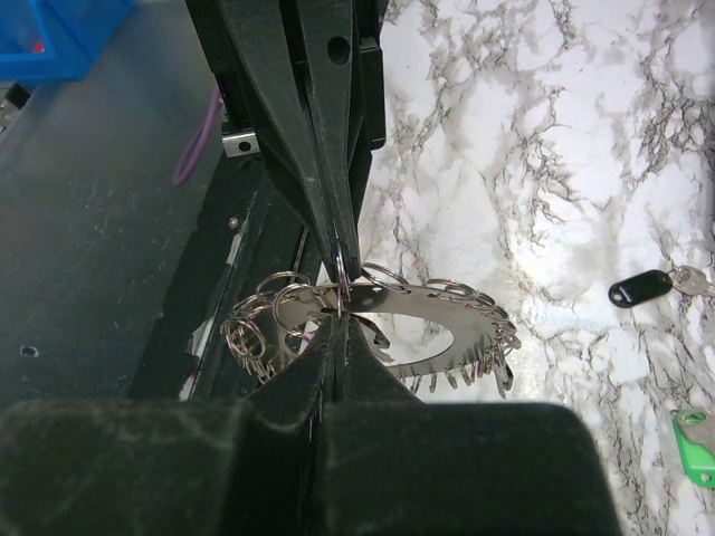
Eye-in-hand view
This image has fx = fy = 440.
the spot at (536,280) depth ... 0.37 m
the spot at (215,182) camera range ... 0.50 m
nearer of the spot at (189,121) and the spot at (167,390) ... the spot at (167,390)
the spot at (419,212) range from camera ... 0.43 m
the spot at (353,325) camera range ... 0.14 m
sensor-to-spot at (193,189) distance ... 0.50 m
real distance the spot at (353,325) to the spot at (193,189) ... 0.43 m
